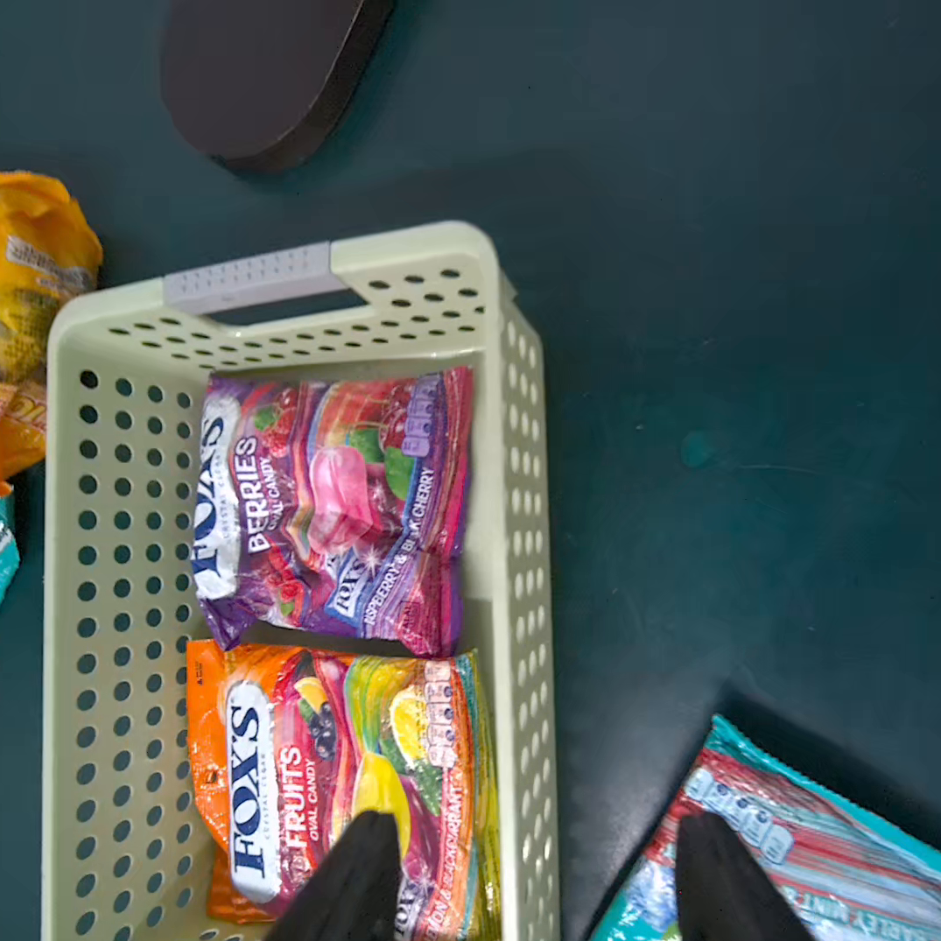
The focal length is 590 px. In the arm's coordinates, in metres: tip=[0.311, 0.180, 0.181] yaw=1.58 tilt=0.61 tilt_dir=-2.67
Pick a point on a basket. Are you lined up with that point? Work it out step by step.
Basket: at (121, 635)
Spot straight below the gripper: (646, 668)
Gap right in the image ≈ -0.235 m
Gap up in the image ≈ 0.009 m
Image right, in the arm's axes = (cos(yaw), sin(yaw)) = (cos(1.58), sin(1.58)) = (-0.009, 1.000)
Image up, in the arm's axes = (-sin(yaw), cos(yaw)) = (-1.000, -0.009)
Move = gap right · image right + gap up · image up = -0.235 · (-0.009, 1.000) + 0.009 · (-1.000, -0.009) = (-0.007, -0.235) m
Target = tip + move = (0.311, 0.180) + (-0.007, -0.235) = (0.304, -0.055) m
Length of the move = √((-0.007)² + (-0.235)²) = 0.235 m
Lined up (within 0.02 m)? 0.235 ≥ 0.02, so no
